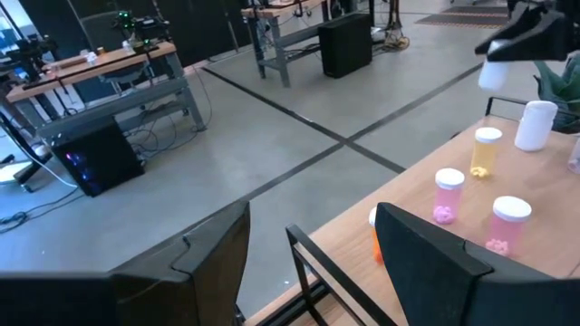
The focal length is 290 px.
Input: If this photo were turned upside down, which would then appear higher in it: the yellow bottle at x=488, y=135 or the white cap at x=512, y=209?
Output: The white cap.
Input: Which way does the yellow bottle at x=488, y=135 travel if it's shoved outward, away from the photo's middle, right or left?
Output: Right.
